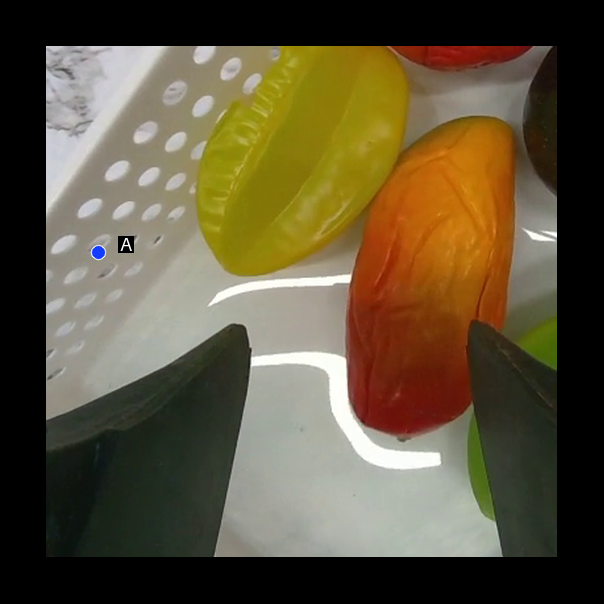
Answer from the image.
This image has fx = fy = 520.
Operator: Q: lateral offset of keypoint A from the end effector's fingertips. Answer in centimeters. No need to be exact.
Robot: left: 9
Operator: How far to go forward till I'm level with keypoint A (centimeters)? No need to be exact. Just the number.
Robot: 4
